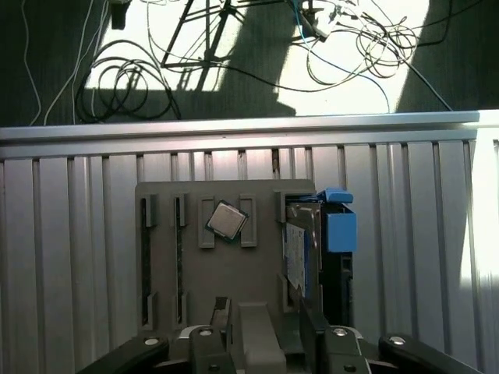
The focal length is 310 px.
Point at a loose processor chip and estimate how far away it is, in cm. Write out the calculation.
Pixel: (226, 221)
Opposite edges: (212, 214), (242, 228)
Size in the image = sqrt((242 - 212)**2 + (228 - 214)**2) = 33 px
Actual size ~ 3.7 cm
Distance from the camera = focal length * actual size / size in the image = 310 * 3.7 / 33 = 34.8 cm
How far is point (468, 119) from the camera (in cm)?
37.9
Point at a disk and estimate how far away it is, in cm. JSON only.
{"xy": [300, 257], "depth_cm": 26.7}
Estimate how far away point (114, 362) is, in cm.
9.0
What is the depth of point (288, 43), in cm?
112.4
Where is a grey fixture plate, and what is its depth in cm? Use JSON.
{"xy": [226, 280], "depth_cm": 35.2}
